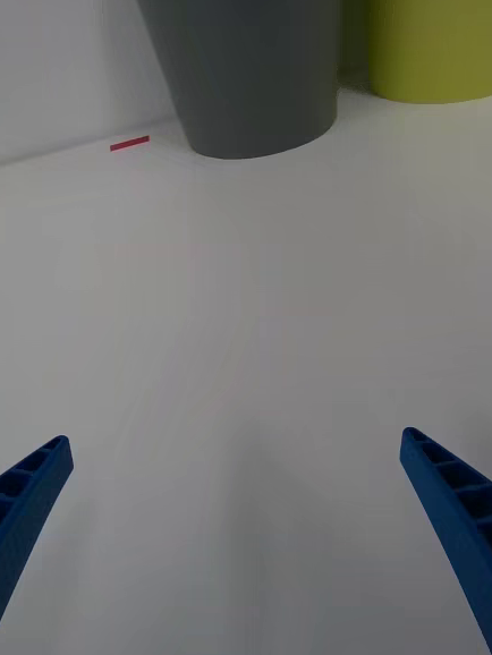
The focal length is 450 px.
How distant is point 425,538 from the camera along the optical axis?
15.9 centimetres

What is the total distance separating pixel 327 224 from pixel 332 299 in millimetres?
79

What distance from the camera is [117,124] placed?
519 mm

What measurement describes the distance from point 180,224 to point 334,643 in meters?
0.283

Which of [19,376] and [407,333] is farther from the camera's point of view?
[19,376]

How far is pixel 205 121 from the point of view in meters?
0.398

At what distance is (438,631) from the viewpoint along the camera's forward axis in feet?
0.458

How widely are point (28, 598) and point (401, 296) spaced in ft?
0.722

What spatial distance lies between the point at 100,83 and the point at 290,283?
1.244 ft

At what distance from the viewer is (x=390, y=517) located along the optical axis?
0.165 meters

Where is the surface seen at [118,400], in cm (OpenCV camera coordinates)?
(-6.5, 3.8, 22.9)

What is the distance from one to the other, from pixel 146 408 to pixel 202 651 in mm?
106

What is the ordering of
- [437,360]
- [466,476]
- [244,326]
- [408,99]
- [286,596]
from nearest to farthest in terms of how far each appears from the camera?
[466,476]
[286,596]
[437,360]
[244,326]
[408,99]

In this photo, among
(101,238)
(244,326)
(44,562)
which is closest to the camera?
(44,562)

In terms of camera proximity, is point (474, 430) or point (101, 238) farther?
point (101, 238)

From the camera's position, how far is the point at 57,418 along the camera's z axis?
227 mm

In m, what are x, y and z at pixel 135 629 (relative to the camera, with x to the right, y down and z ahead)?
(-0.038, 0.104, 0.154)

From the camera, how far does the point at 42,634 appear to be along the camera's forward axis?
0.158 metres

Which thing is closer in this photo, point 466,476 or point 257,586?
point 466,476

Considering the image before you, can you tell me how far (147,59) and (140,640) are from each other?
1.726 feet

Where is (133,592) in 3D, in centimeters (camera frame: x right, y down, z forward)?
(-4.1, 9.6, 16.3)

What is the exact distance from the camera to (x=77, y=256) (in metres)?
0.340

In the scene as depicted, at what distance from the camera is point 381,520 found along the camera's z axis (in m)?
0.165
